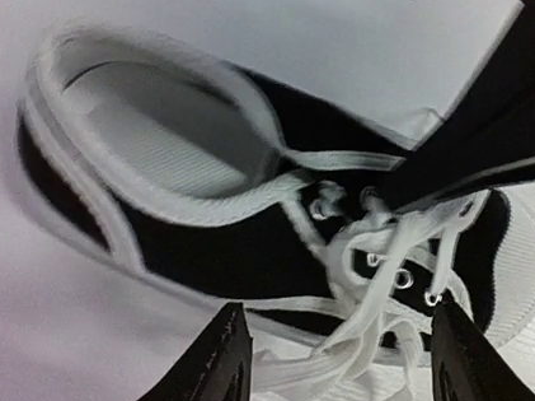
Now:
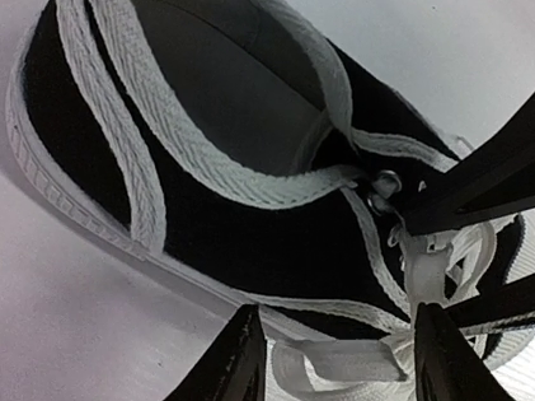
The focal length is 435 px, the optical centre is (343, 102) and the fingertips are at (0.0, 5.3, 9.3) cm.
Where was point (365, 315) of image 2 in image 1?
[330, 308]
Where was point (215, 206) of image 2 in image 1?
[171, 231]
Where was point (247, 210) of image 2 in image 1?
[197, 230]
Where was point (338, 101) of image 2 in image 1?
[268, 128]
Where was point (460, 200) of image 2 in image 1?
[411, 195]
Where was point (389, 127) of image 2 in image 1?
[320, 145]
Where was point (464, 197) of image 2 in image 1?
[413, 193]
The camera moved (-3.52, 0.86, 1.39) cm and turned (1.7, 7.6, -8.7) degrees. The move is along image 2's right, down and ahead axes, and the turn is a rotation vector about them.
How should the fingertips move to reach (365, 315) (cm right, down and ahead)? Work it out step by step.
In image 1: (330, 308)
Lens distortion: large, but it mostly cancels out here
Corrected for the turn = (330, 308) rotated by (-1.7, -7.6, 8.7) degrees = (238, 319)
Parallax in x = 238 - 365 = -127 px
Pixels from centre = 238 - 343 = -105 px
Depth = (focal length * move right - pixels from centre * move ahead) / parallax = (435 * (-3.52) - (-105) * 1.39) / (-127) = (-1531.2 - (-145.95)) / (-127) = -1385.25 / (-127) = 10.9 cm
Right of the camera ~ 0.6 cm
Down from the camera ~ 5.8 cm
Offset = (right, down, depth) - fingertips = (0.6, 5.8, 10.9) - (0.0, 5.3, 9.3) = (0.6, 0.5, 1.6) cm
Between the fingers? maybe
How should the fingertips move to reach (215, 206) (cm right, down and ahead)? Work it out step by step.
In image 1: (171, 231)
Lens distortion: too large to triangulate
Estimated depth ~ 9.2 cm
Right of the camera = (x - centre x) * depth / focal length = (215 - 343) * 9.2 / 435 = -2.7 cm
Down from the camera = (y - centre y) * depth / focal length = (206 - 102) * 9.2 / 435 = 2.2 cm
Offset = (right, down, depth) - fingertips = (-2.7, 2.2, 9.2) - (0.0, 5.3, 9.3) = (-2.7, -3.1, -0.1) cm
Between the fingers? no
